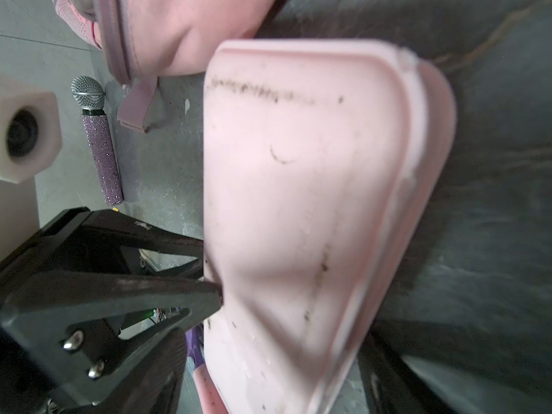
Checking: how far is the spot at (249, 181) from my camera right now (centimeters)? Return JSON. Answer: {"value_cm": 9.0}
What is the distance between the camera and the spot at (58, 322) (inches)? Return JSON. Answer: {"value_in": 3.7}
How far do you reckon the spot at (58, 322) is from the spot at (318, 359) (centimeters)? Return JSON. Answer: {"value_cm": 10.3}
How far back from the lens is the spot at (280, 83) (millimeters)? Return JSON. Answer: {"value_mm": 71}
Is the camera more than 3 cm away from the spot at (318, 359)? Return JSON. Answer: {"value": true}
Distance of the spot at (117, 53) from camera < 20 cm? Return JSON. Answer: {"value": true}
